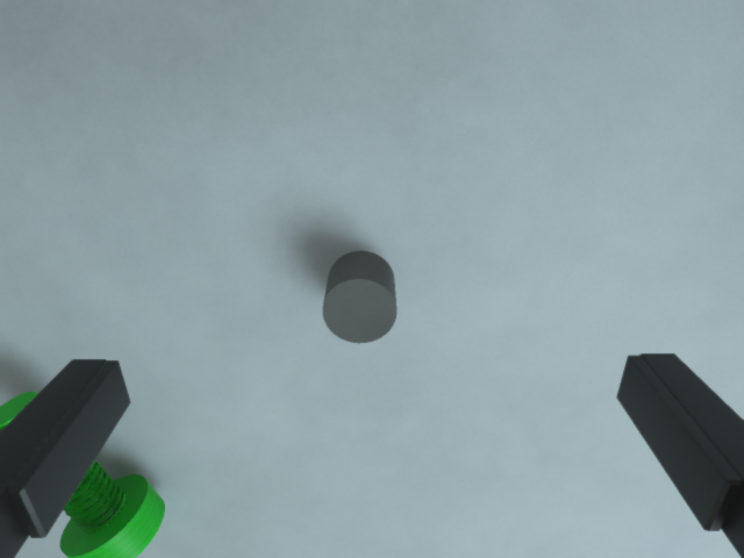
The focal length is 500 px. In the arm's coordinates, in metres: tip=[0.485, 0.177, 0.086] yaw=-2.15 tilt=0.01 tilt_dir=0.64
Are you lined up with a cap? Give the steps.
Cap: pixel (360, 298)
Where the gripper would land: (373, 230)
Error right in the image ~ -0.004 m
Error up in the image ~ -0.014 m
Image right, in the arm's axes = (cos(yaw), sin(yaw)) = (cos(-2.15), sin(-2.15)) = (-0.547, -0.837)
Image up, in the arm's axes = (-sin(yaw), cos(yaw)) = (0.837, -0.547)
Move = error right * image right + error up * image up = -0.004 * (-0.547, -0.837) + (-0.014) * (0.837, -0.547) = (-0.010, 0.011) m
New position = tip + move = (0.485, 0.177) + (-0.010, 0.011) = (0.475, 0.188) m
Distance to move = sqrt((-0.010)**2 + 0.011**2) = 0.015 m
Lined up (within 0.02 m)? 0.015 < 0.02, so yes
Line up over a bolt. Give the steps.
Bolt: pixel (104, 508)
Where the gripper would land: (373, 230)
Error right in the image ~ -0.110 m
Error up in the image ~ -0.109 m
Image right, in the arm's axes = (cos(yaw), sin(yaw)) = (cos(-2.15), sin(-2.15)) = (-0.547, -0.837)
Image up, in the arm's axes = (-sin(yaw), cos(yaw)) = (0.837, -0.547)
Move = error right * image right + error up * image up = -0.110 * (-0.547, -0.837) + (-0.109) * (0.837, -0.547) = (-0.031, 0.152) m
New position = tip + move = (0.485, 0.177) + (-0.031, 0.152) = (0.454, 0.329) m
Distance to move = sqrt((-0.031)**2 + 0.152**2) = 0.155 m
Lined up before moving (within 0.02 m)? 0.155 >= 0.02, so no
